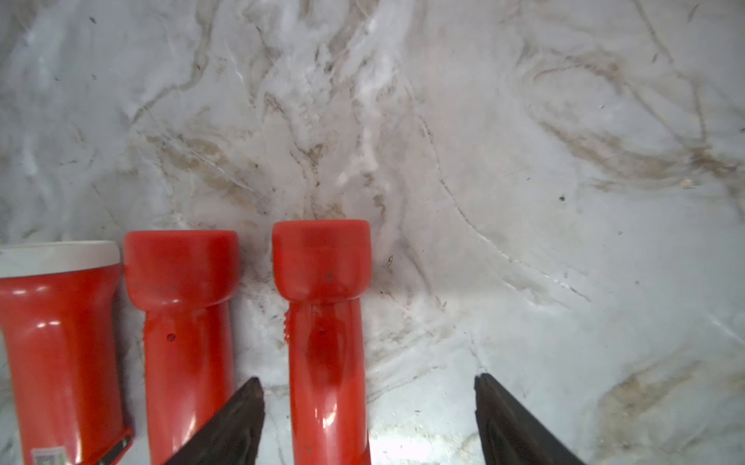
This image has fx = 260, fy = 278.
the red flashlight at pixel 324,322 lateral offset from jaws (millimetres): left: 19
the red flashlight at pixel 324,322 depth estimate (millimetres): 113
